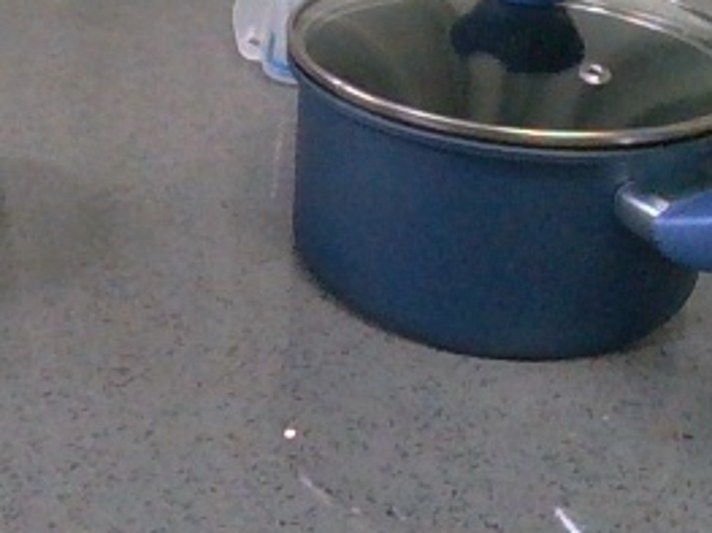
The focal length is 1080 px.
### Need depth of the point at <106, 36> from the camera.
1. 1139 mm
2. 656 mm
2

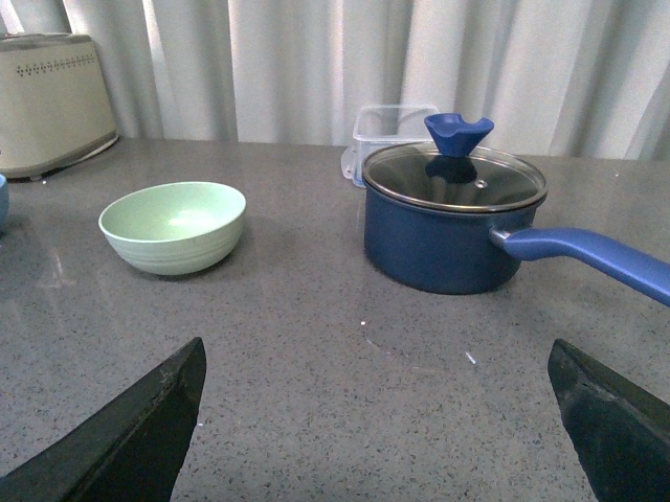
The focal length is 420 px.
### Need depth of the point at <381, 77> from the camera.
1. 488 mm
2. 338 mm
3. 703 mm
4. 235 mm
3

